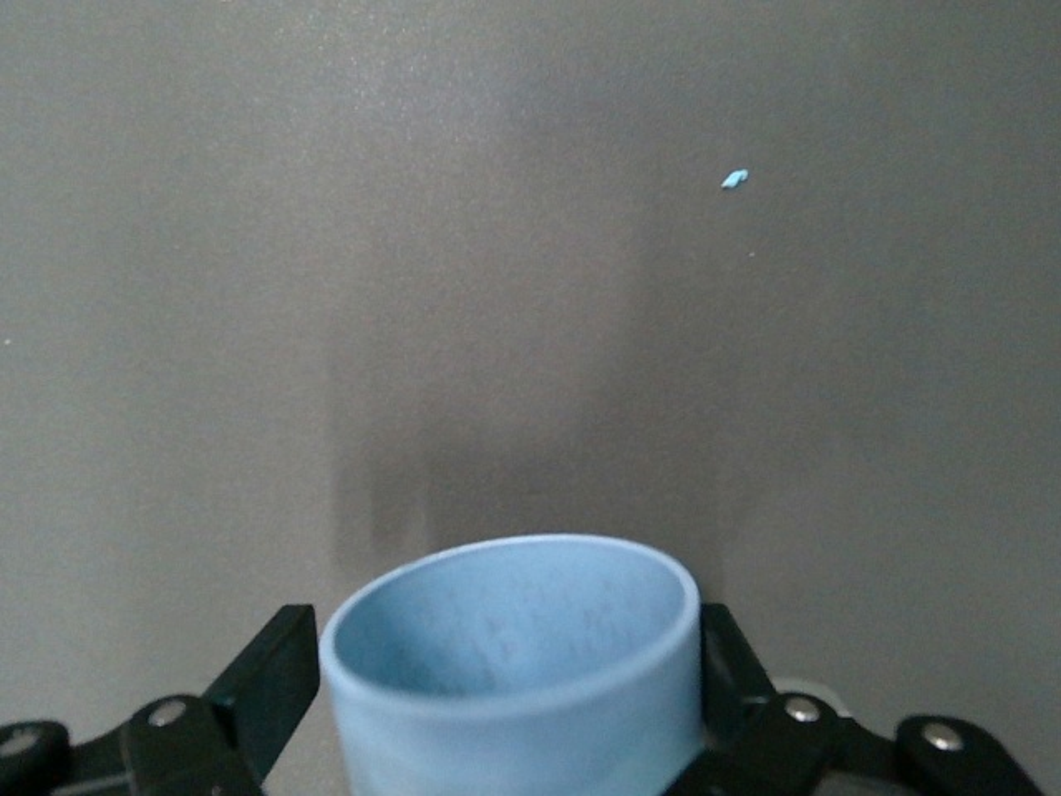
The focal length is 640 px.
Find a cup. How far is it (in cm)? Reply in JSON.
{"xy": [521, 664], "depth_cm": 16.2}
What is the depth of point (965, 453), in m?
0.172
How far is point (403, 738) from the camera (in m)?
0.114
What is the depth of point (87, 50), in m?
0.180
